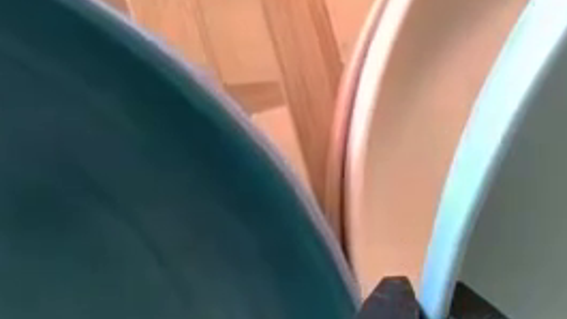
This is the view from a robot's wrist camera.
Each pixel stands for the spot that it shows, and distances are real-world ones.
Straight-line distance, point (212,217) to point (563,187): 0.058m.
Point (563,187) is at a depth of 0.102m.
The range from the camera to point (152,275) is 0.125m.
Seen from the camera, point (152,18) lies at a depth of 0.155m.
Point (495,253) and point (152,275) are 0.059m apart.
